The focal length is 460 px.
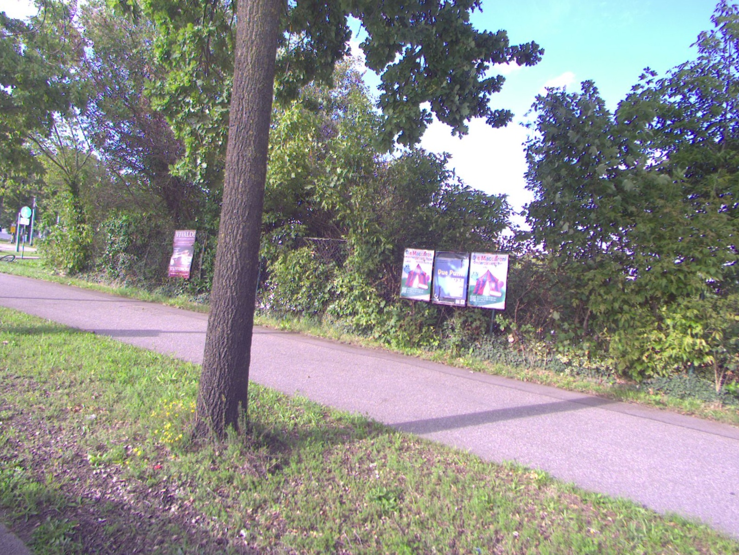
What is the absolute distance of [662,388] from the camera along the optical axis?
20.2ft

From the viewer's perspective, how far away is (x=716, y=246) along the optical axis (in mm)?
6160

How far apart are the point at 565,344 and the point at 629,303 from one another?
1.07 meters

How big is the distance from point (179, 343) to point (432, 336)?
408 cm

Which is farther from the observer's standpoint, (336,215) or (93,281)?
(93,281)

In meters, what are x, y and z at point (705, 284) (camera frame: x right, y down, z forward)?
(4.29, 0.09, 5.89)

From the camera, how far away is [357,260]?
8.59 metres

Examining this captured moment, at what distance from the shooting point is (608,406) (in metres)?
5.62

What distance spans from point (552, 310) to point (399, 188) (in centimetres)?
336

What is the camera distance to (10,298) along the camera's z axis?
961 cm

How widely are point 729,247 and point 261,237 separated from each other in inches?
240

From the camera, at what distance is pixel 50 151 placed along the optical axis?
13.6 meters

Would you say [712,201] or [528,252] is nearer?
[712,201]

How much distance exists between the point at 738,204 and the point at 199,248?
10.7m

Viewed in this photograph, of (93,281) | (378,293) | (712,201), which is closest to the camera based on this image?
(712,201)

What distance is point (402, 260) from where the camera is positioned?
28.0 ft

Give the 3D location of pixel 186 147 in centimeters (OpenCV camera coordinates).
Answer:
(-230, -157, 574)

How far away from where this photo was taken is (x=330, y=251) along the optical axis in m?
10.0

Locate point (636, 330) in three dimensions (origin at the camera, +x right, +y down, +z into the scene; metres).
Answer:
(3.73, 0.72, 6.42)

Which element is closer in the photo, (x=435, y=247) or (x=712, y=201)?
(x=712, y=201)

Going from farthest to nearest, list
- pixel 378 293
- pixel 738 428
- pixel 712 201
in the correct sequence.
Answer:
pixel 378 293 → pixel 712 201 → pixel 738 428

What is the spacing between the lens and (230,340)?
734 cm

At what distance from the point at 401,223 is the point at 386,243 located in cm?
56
